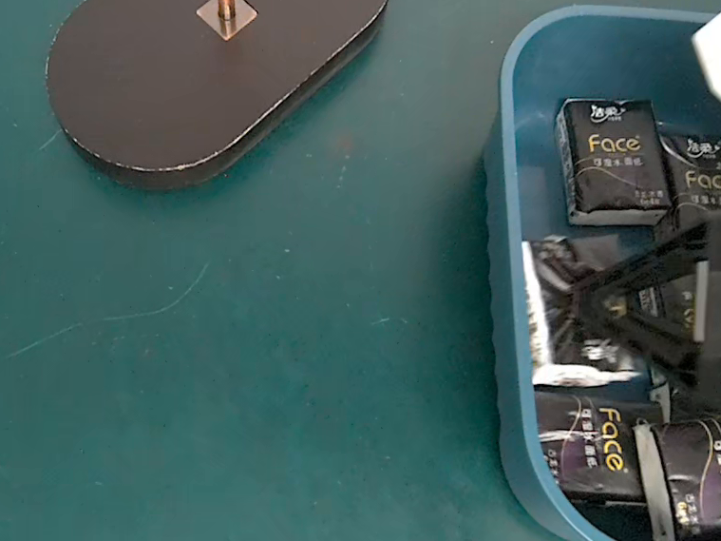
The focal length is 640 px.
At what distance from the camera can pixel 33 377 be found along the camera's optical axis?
0.943 ft

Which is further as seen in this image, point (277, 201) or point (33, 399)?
point (277, 201)

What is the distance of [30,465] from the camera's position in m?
0.272

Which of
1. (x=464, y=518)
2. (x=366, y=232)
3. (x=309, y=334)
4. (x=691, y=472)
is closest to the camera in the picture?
(x=691, y=472)

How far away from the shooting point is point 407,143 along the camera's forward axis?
36.4 centimetres

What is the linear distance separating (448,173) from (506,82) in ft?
0.220

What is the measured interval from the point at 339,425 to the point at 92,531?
0.120 meters

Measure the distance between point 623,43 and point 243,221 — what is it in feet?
0.680

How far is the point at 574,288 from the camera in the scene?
0.310m

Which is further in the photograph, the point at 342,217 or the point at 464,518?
the point at 342,217

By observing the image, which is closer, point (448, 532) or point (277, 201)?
point (448, 532)

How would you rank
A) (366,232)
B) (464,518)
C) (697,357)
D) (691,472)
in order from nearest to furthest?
(697,357) < (691,472) < (464,518) < (366,232)

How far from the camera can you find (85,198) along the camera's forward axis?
32.6 cm

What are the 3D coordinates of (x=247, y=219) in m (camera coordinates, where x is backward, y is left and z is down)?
(-0.334, 0.061, -0.024)

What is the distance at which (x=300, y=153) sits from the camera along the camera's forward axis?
0.353 m

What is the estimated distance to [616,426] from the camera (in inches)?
11.35

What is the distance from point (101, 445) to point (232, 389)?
0.065 m

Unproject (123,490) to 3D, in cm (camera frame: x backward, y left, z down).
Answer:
(-27.4, 10.8, 9.4)

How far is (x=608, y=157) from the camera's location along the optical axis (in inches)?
13.52

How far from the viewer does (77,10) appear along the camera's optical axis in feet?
1.151

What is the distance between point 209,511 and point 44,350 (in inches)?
4.27

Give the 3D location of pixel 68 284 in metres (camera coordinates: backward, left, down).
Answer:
(-0.307, 0.146, 0.007)
